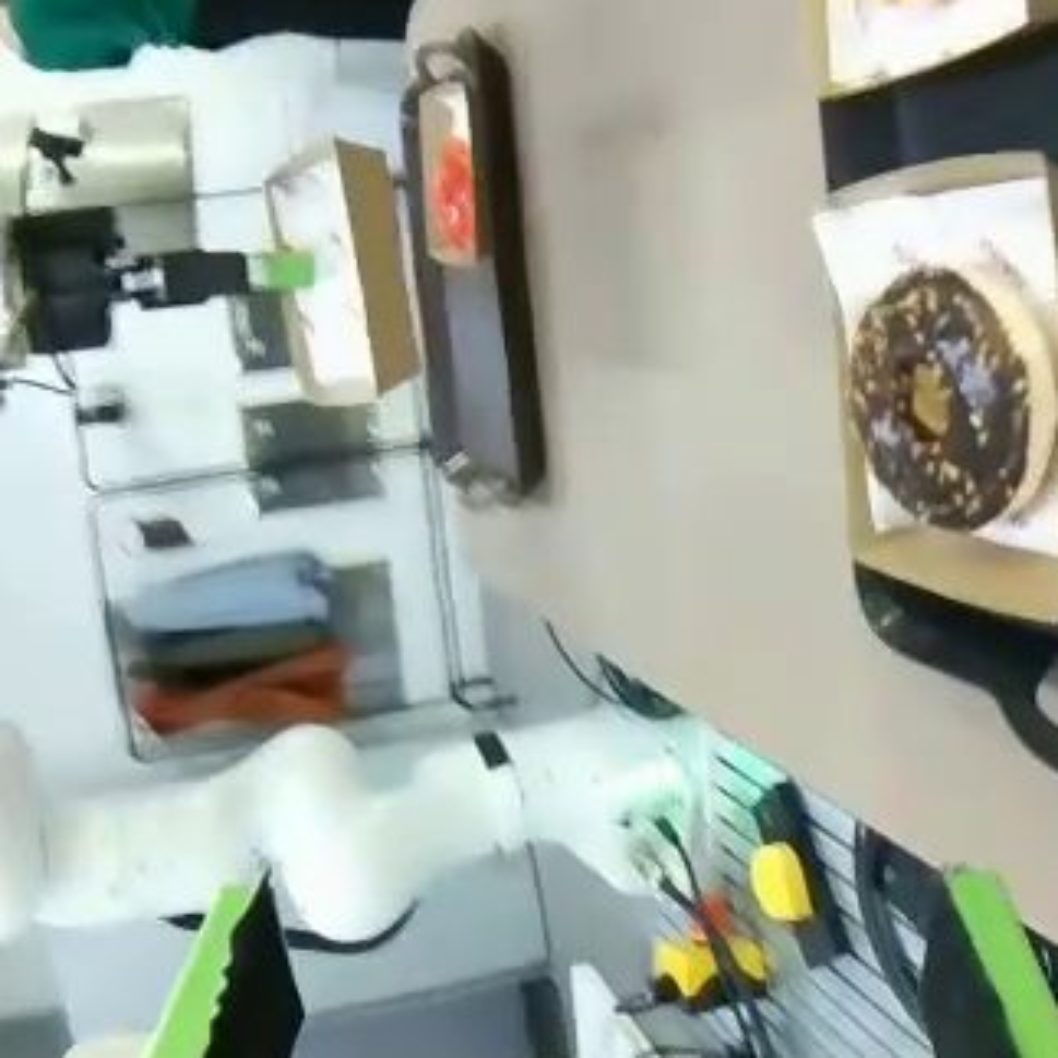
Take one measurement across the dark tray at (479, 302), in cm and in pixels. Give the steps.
Actual size: about 39.8 cm
Edge pixels: (448, 43), (493, 502)
Size in the image = sqrt((493 - 448)^2 + (502 - 43)^2) = 461 px
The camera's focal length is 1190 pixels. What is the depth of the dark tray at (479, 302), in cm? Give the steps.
Distance = focal length * actual size / size in the image = 1190 * 39.8 / 461 = 102.7 cm
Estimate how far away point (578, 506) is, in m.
0.860
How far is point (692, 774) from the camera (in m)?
1.065
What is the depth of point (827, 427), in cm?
52.6
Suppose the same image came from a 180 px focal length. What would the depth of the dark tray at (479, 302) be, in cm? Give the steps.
Distance = focal length * actual size / size in the image = 180 * 39.8 / 461 = 15.5 cm
